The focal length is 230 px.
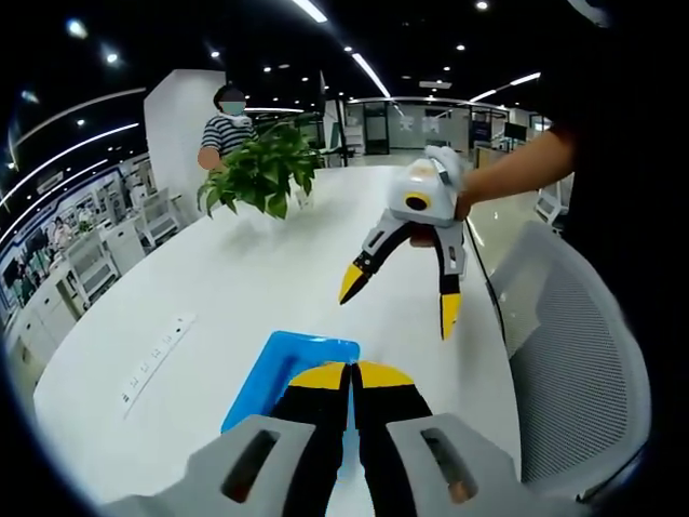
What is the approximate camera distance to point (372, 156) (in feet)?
18.793

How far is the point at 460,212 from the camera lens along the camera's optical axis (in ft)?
0.867

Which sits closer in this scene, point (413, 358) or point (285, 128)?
point (413, 358)

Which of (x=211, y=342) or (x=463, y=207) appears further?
(x=211, y=342)

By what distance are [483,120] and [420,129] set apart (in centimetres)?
186.3

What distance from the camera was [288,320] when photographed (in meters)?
0.381

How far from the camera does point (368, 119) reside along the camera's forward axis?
541.5 centimetres

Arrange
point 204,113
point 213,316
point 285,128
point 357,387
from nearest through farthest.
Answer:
point 357,387, point 213,316, point 285,128, point 204,113

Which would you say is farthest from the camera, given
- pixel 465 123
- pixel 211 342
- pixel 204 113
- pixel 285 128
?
pixel 465 123

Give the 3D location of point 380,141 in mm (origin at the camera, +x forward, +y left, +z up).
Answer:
(5664, -986, 3238)

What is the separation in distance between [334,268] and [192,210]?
2.838 meters

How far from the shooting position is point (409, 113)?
505.2 centimetres

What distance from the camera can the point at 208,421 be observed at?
0.211 meters

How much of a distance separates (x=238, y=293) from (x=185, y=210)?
274.5 centimetres

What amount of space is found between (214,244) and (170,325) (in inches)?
15.11

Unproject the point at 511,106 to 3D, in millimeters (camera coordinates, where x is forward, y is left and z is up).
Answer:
(3856, -4476, 4120)

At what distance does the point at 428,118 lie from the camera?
5.001m

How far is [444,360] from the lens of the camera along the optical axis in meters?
0.277

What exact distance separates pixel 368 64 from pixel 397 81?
1181 millimetres

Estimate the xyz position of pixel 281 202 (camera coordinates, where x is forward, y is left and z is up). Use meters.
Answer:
(0.617, 0.179, 0.157)

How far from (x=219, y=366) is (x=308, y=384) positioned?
0.306 m

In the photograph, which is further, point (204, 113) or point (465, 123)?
point (465, 123)

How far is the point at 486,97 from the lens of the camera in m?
3.955
